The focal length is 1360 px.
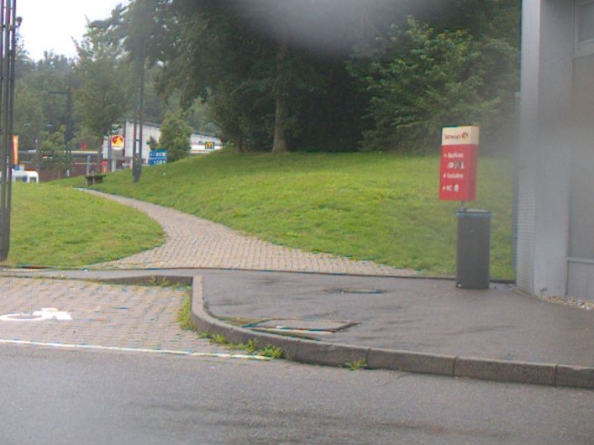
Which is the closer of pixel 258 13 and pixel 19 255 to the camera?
pixel 19 255

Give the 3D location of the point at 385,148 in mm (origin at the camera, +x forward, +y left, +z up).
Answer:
(44382, -2814, 2293)

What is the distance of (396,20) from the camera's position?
146ft

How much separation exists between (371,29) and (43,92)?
1343 inches

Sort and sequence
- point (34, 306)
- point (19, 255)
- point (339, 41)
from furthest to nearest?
point (339, 41) > point (19, 255) > point (34, 306)

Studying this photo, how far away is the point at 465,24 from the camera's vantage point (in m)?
43.5

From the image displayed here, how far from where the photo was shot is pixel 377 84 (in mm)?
42374

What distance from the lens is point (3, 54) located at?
73.9 ft

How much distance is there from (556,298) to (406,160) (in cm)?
2213

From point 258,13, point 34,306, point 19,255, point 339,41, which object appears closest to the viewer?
point 34,306

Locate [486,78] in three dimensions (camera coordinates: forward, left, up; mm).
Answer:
(42721, -5797, 4233)

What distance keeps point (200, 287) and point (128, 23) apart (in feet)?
91.3

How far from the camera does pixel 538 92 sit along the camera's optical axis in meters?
17.6

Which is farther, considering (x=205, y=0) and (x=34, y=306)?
(x=205, y=0)

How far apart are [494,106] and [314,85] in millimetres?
6326

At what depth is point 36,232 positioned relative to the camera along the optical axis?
25412 mm

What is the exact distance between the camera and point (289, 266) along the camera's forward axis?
20370 mm

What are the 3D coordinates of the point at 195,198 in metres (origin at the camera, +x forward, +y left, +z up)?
(36.73, 2.74, 0.62)

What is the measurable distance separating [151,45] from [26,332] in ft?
108

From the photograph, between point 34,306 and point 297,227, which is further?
point 297,227

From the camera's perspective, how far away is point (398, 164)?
38306mm

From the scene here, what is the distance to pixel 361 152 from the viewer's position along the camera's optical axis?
4368 centimetres

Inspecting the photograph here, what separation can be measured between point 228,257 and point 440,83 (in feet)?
66.7
